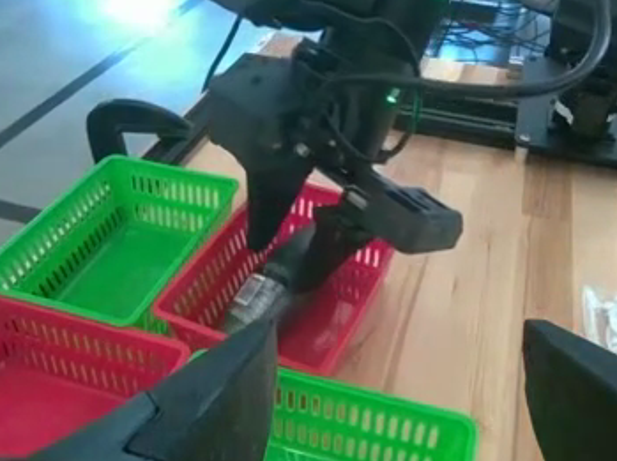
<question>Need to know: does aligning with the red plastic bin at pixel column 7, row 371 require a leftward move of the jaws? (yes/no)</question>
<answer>yes</answer>
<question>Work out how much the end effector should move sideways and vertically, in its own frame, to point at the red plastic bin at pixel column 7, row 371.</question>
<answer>left by 0.228 m, then down by 0.139 m</answer>
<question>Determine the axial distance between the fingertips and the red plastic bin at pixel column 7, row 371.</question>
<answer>0.209 m</answer>
